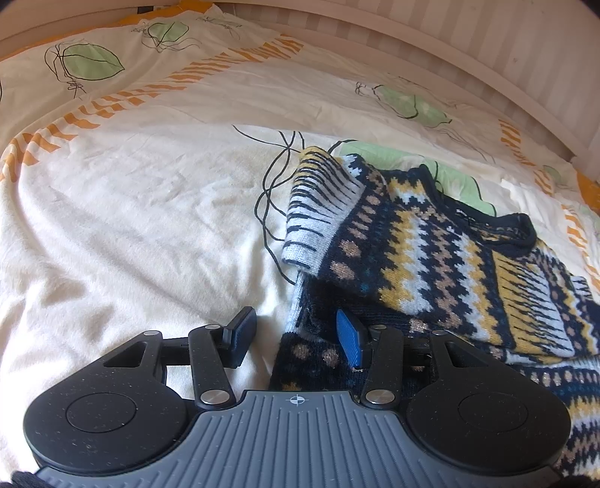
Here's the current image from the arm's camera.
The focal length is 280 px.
### How far is the bedsheet at (150,225) from me, looking through this camera? (Unit: mm) Leave out the unit.
163

### What depth does the camera see the sweater at (431,263) at? (Unit: mm) Leave out the unit.
182

### camera to the surface at (270,232) distance pls
(Unit: mm) Leave out the unit.
185

